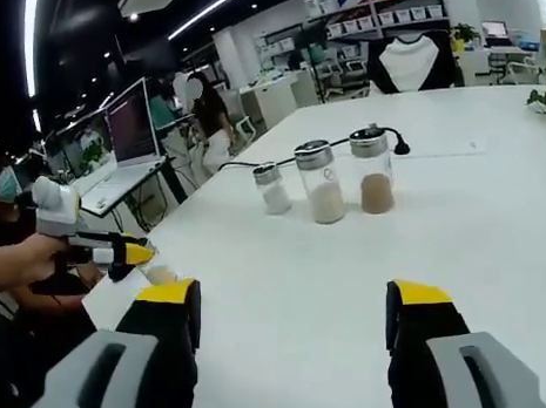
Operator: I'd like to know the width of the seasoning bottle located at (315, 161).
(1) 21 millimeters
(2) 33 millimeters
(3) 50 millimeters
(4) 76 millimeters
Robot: (3) 50 millimeters
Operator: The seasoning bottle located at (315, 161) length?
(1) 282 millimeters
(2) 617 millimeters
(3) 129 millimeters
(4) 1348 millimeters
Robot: (3) 129 millimeters
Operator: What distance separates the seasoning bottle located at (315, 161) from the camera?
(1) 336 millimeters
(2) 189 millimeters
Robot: (1) 336 millimeters
